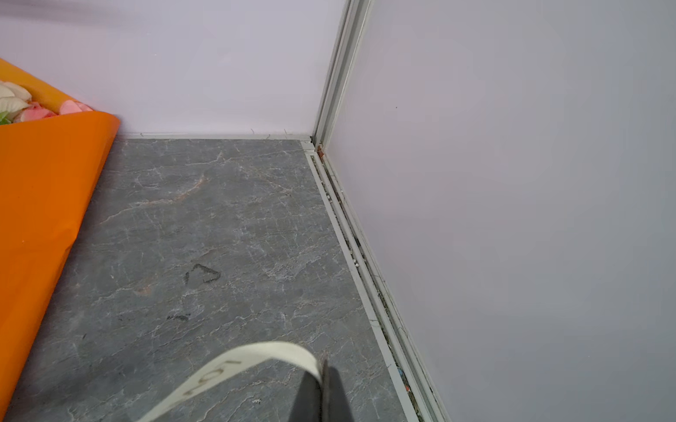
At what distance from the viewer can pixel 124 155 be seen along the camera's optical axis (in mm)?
502

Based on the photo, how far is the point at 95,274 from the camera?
0.37 metres

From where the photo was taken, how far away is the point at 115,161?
1.598 feet

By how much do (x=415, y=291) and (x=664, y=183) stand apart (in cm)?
31.1

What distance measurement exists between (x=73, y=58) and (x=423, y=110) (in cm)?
55.3

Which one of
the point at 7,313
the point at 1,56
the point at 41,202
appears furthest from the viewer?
the point at 1,56

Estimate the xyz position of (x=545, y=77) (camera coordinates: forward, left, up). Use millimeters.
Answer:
(307, -204, 123)

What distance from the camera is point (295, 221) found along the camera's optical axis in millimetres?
527

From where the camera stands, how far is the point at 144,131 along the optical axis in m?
0.56

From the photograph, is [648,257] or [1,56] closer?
[648,257]

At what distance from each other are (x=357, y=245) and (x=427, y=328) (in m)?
0.19

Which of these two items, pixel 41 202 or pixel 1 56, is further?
pixel 1 56

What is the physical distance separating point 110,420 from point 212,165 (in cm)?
38.9

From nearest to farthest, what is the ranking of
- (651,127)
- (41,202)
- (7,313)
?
1. (651,127)
2. (7,313)
3. (41,202)

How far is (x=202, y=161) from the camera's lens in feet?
1.79

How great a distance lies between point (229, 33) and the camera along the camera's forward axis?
503 millimetres

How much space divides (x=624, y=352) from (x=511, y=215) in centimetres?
14.5

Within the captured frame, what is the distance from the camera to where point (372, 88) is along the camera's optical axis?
0.55 metres

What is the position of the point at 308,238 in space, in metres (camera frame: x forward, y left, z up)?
(0.513, 0.053, -0.046)

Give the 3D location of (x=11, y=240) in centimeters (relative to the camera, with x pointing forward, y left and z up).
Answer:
(33.7, 40.9, -3.5)

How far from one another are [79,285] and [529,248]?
545 mm

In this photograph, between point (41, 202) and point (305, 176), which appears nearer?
point (41, 202)

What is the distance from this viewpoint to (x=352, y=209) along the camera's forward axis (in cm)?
63.6
